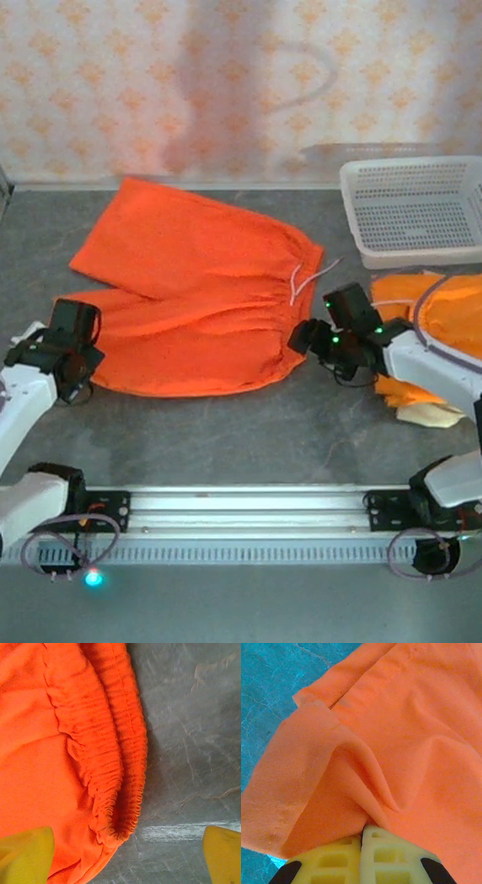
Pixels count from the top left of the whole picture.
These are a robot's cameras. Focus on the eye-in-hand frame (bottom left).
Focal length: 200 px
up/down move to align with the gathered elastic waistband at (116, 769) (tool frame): Up: 1.4 centimeters.
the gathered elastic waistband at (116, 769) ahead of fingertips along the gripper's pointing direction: 4.1 centimeters.
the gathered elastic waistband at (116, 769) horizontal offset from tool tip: Left: 0.8 centimeters.
